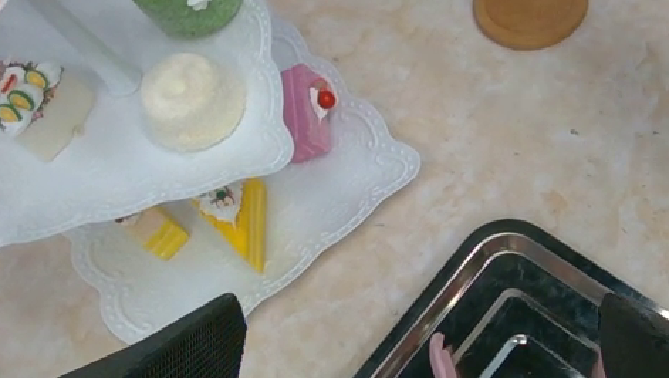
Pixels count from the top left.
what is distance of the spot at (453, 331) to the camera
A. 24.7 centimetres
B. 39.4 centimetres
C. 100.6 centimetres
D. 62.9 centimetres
B
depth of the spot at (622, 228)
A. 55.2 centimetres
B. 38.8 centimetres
B
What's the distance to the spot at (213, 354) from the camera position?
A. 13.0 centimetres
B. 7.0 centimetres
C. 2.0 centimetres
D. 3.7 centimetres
A
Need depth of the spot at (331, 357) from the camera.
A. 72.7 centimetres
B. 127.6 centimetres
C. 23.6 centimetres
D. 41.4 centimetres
D
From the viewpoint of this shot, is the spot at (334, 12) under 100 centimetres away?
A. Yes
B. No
A
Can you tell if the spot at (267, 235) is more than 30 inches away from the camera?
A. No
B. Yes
A
